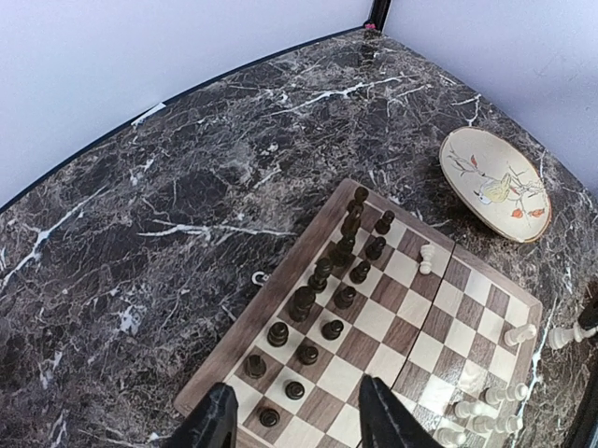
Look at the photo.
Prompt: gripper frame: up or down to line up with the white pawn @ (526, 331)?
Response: Down.

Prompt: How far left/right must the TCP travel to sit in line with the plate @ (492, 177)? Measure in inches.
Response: Right 11.4 in.

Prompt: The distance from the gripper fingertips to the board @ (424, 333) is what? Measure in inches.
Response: Around 8.5 in.

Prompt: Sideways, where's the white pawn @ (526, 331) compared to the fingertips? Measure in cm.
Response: Right 22.2 cm.

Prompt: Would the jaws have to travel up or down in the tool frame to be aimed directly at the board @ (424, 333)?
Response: Down.

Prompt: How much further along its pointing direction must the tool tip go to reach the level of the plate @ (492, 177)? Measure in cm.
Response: Around 33.5 cm.

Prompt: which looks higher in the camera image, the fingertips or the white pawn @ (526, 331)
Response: The white pawn @ (526, 331).

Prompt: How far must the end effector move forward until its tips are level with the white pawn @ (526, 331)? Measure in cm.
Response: Around 11.5 cm.

